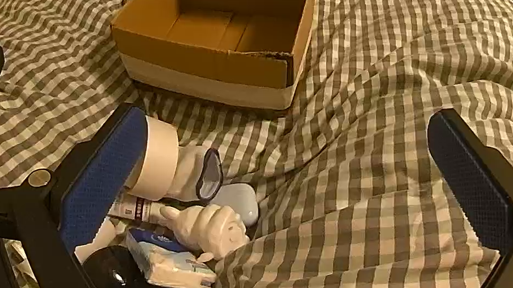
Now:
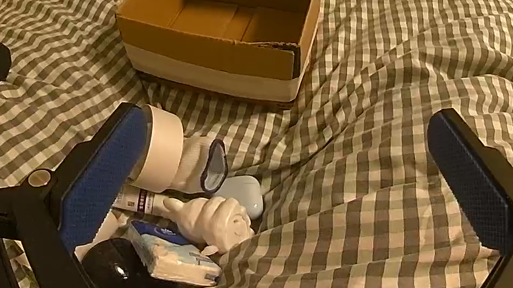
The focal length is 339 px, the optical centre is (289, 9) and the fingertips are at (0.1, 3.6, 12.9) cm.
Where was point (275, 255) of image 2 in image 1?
[269, 261]
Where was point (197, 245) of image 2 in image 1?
[193, 252]
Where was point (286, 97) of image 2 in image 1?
[281, 105]
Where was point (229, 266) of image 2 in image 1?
[224, 273]
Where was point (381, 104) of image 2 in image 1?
[374, 112]
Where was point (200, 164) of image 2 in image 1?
[196, 172]
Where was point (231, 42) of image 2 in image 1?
[225, 53]
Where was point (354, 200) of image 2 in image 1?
[346, 207]
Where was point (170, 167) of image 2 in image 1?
[166, 175]
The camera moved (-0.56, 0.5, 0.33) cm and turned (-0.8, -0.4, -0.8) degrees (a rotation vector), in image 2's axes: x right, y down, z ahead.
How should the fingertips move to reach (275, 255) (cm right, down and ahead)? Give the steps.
Same point in image 1: (269, 261)
Lens distortion: too large to triangulate
Depth ≈ 18.3 cm
Right of the camera ≈ -0.9 cm
Down from the camera ≈ 16.5 cm
From the fingertips = (right, down, depth) - fingertips = (-0.9, 16.5, 18.3) - (0.1, 3.6, 12.9) = (-1.0, 12.9, 5.4) cm
Is that point where the fingertips would close? no
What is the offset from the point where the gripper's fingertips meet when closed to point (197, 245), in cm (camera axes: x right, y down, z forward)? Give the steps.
Same point in image 1: (193, 252)
Lens distortion: too large to triangulate
Depth ≈ 21.8 cm
Right of the camera ≈ -7.5 cm
Down from the camera ≈ 19.2 cm
From the fingertips = (right, down, depth) - fingertips = (-7.5, 19.2, 21.8) - (0.1, 3.6, 12.9) = (-7.6, 15.6, 8.9) cm
Is that point where the fingertips would close? no
